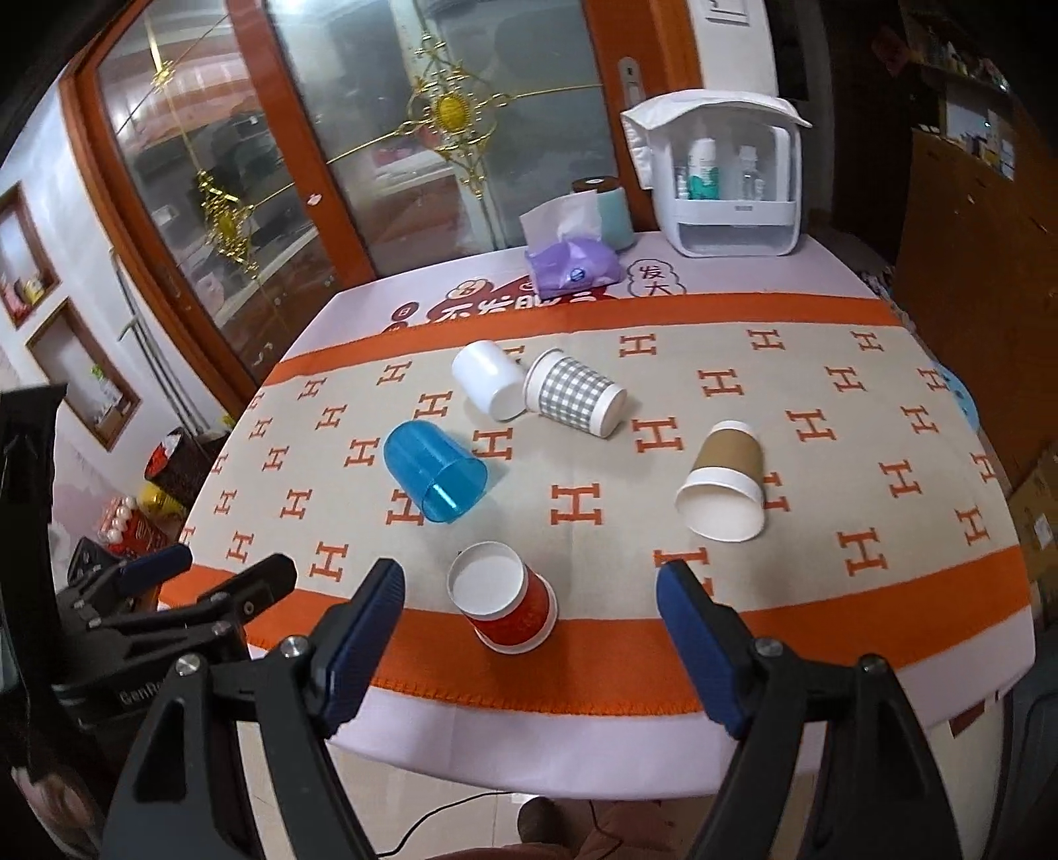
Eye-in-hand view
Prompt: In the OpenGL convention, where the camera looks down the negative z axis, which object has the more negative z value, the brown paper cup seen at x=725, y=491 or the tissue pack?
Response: The tissue pack

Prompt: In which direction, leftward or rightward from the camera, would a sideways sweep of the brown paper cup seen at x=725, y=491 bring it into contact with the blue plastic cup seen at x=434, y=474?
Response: Leftward

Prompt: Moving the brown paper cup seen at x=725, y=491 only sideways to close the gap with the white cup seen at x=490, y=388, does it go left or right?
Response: Left

